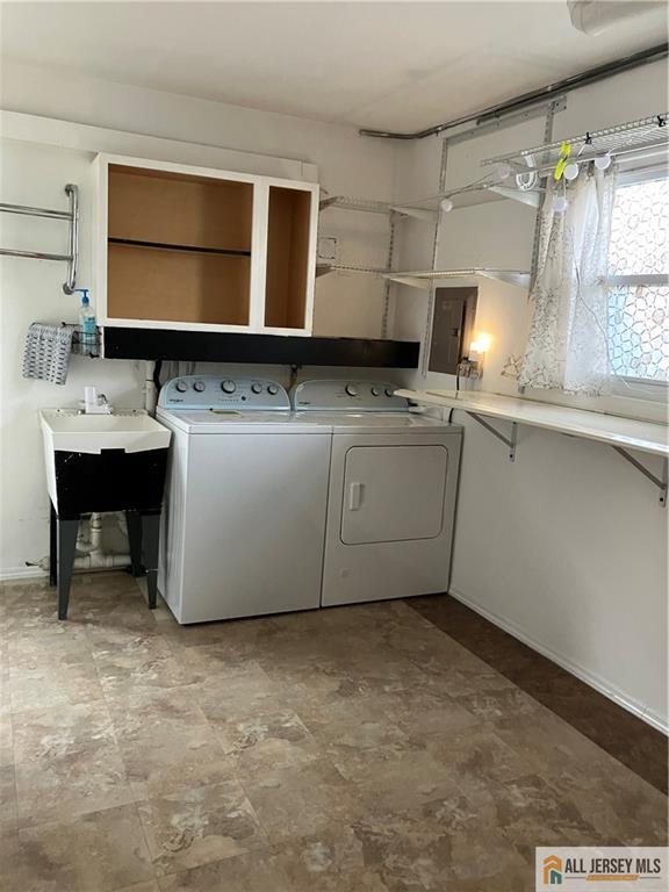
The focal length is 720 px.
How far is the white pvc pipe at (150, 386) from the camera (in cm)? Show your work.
Opposite edges: (153, 362), (150, 415)
True size: about 26.5 cm
Apparent size = sqrt((153 - 150)^2 + (415 - 362)^2) = 53 px
Depth = focal length * true size / apparent size = 720 * 26.5 / 53 = 360.0 cm
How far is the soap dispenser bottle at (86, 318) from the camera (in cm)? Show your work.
Opposite edges: (86, 289), (88, 355)
True size: about 30.3 cm
Apparent size = sqrt((88 - 86)^2 + (355 - 289)^2) = 66 px
Depth = focal length * true size / apparent size = 720 * 30.3 / 66 = 330.5 cm
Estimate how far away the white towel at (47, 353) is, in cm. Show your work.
Opposite edges: (52, 323), (41, 381)
True size: about 26.4 cm
Apparent size = sqrt((52 - 41)^2 + (381 - 323)^2) = 59 px
Depth = focal length * true size / apparent size = 720 * 26.4 / 59 = 322.2 cm
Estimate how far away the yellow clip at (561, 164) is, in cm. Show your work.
Opposite edges: (567, 142), (557, 181)
True size: about 14.1 cm
Apparent size = sqrt((567 - 557)^2 + (181 - 142)^2) = 40 px
Depth = focal length * true size / apparent size = 720 * 14.1 / 40 = 253.8 cm
